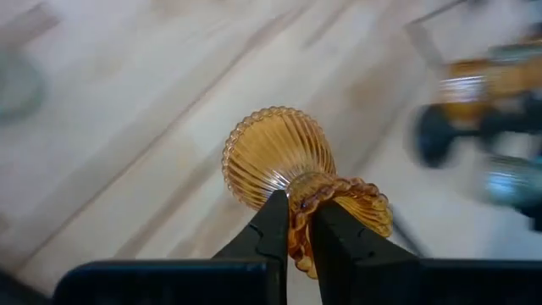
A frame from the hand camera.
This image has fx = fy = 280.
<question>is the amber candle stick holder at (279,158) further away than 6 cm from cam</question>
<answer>yes</answer>
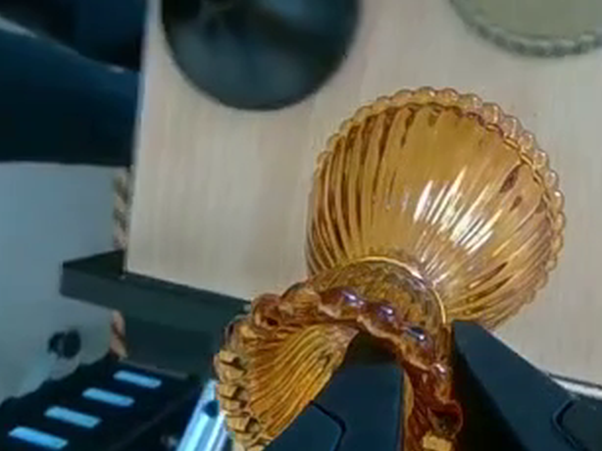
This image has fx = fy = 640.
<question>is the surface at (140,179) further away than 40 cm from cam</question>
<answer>no</answer>
